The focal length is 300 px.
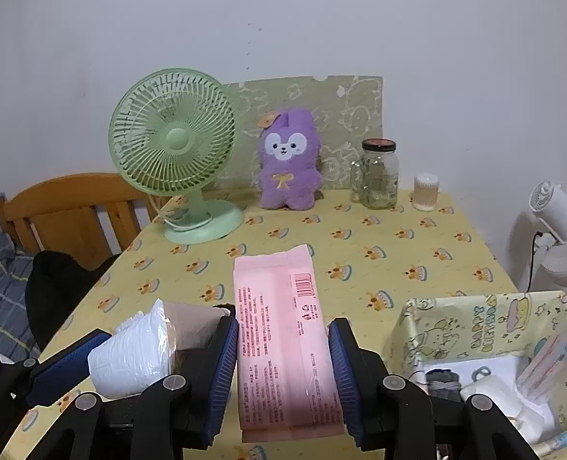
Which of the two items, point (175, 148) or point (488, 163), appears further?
point (488, 163)

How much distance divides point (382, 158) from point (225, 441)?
540 mm

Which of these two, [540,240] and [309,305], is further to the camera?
[540,240]

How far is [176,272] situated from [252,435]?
1.361ft

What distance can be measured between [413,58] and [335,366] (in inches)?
26.86

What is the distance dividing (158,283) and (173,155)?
203 millimetres

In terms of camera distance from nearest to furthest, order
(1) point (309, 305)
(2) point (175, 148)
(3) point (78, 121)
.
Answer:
(1) point (309, 305) < (2) point (175, 148) < (3) point (78, 121)

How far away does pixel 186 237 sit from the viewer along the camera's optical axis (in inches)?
21.81

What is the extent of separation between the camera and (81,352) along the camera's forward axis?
107 mm

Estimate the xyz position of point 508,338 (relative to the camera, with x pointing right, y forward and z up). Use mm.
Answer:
(231, 226, -106)

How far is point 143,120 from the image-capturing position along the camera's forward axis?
0.398 meters

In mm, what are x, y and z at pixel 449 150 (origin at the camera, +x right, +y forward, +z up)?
(401, 630, 200)

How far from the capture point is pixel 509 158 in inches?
23.77

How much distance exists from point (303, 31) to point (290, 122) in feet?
0.712

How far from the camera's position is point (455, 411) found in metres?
0.063

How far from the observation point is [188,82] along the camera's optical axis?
40.2 centimetres

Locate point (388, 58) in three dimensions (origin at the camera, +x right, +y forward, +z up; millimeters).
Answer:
(231, 556, 385)

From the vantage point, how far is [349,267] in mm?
440

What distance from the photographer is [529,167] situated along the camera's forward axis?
0.598 meters

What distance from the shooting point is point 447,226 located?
522mm

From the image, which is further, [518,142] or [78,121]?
[78,121]

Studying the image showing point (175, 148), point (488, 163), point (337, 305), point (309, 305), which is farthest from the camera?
point (488, 163)

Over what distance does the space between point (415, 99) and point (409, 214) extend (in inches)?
10.61
